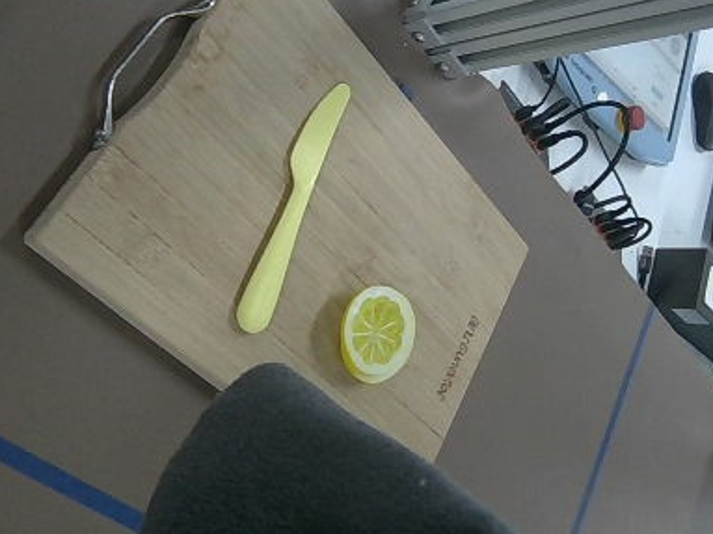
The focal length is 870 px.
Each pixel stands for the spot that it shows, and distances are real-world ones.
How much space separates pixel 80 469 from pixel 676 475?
0.660m

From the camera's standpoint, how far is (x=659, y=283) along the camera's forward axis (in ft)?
3.465

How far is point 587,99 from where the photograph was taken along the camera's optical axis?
0.915 meters

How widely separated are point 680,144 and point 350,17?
0.686 meters

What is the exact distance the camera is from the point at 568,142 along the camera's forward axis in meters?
0.928

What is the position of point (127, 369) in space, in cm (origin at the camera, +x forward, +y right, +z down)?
(48.7, -12.4, 5.5)

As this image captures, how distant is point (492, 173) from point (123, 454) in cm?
35.8

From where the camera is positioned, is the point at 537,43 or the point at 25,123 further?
the point at 537,43

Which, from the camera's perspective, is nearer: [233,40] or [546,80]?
[233,40]

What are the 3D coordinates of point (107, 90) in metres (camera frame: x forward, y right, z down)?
(0.472, -0.135, -0.096)

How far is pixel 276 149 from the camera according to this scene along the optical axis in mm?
531

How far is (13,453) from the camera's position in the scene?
448mm

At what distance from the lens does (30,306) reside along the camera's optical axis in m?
0.451

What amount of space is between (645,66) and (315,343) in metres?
0.643

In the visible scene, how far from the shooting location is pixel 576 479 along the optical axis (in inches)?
30.79

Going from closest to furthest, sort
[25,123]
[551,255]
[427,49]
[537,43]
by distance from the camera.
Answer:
[25,123], [537,43], [427,49], [551,255]

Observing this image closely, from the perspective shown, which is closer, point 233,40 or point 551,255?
point 233,40

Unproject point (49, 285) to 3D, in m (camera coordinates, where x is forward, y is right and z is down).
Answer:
(0.457, -0.157, 0.009)

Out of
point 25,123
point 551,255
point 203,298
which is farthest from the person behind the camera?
point 551,255

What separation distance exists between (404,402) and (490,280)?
126mm

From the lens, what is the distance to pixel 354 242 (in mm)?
575

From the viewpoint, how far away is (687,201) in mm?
1129

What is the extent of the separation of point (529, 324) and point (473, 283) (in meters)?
0.099
